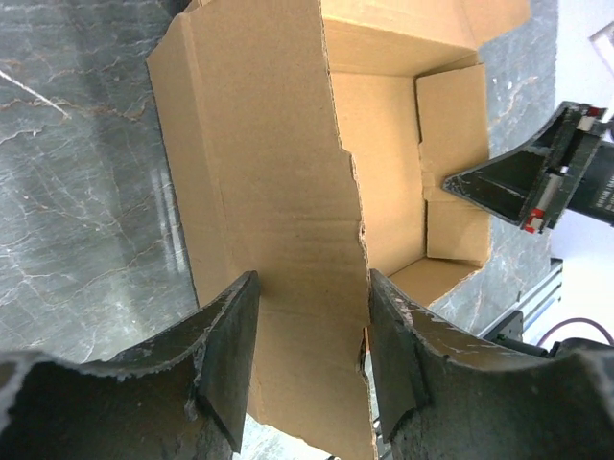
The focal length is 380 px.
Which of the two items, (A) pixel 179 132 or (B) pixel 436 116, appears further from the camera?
(B) pixel 436 116

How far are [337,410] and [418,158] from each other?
0.270 m

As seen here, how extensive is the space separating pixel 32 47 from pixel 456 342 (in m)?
0.205

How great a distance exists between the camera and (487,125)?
325 millimetres

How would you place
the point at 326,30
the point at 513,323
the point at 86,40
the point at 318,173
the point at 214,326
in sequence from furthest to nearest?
the point at 513,323 > the point at 326,30 > the point at 86,40 > the point at 318,173 > the point at 214,326

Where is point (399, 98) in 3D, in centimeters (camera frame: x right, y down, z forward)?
(7.9, -11.9, 33.9)

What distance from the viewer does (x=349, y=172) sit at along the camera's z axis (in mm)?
127

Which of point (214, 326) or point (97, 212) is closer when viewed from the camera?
point (214, 326)

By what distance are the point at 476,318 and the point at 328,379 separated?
0.398m

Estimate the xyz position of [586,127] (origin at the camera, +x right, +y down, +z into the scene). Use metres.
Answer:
(0.190, -0.070, 0.256)

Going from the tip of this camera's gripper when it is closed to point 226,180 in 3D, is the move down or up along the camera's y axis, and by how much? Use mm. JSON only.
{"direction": "up", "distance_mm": 40}

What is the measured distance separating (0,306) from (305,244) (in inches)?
5.54

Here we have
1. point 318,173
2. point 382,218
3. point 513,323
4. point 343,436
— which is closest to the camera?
point 318,173

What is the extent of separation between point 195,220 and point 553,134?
26.6 cm

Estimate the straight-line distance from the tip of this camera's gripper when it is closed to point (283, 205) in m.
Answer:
0.030

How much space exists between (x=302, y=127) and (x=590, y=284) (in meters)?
0.782

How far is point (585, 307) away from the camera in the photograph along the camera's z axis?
27.97 inches

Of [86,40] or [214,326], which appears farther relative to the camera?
[86,40]

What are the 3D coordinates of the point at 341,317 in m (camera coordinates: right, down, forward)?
(0.011, 0.034, 0.144)

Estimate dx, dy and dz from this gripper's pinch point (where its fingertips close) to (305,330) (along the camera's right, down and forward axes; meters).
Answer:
(-0.001, 0.022, 0.005)

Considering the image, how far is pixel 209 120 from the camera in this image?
0.157 meters

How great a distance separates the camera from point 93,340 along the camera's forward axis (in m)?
0.191

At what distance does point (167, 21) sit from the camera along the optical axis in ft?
0.658

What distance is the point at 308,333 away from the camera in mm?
154

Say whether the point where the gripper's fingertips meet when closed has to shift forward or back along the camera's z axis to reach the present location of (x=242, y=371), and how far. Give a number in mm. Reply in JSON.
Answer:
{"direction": "back", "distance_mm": 35}

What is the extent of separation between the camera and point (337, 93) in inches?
11.19

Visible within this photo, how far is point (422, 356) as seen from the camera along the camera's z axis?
0.238 ft
